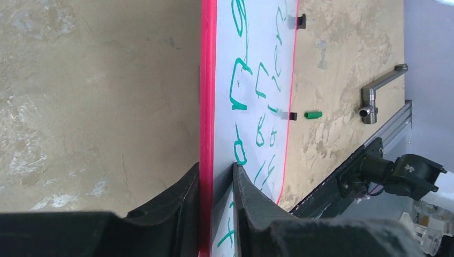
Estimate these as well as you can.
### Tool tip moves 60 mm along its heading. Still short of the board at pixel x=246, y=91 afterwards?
No.

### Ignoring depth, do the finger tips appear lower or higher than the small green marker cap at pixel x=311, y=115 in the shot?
The finger tips are lower in the shot.

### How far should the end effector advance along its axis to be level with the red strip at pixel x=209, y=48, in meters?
That'd be 0.020 m.

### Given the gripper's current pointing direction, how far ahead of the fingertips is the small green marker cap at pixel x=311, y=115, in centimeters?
23.6 cm forward.

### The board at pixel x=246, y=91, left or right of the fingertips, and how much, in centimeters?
Should be 1.9 cm to the right.

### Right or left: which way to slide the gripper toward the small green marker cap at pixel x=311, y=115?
Right, as far as I can tell.

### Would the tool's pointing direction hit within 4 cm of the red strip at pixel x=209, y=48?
No.

